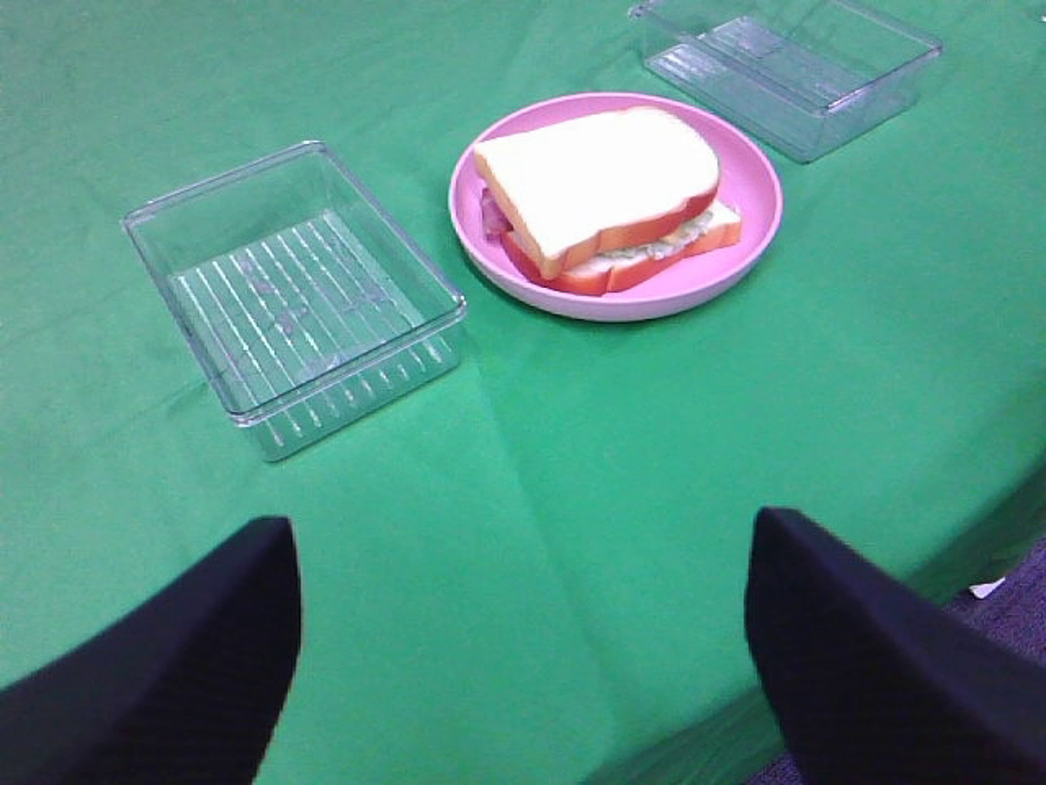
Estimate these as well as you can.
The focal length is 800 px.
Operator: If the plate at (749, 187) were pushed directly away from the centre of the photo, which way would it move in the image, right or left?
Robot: right
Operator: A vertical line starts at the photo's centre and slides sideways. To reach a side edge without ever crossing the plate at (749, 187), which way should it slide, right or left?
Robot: left
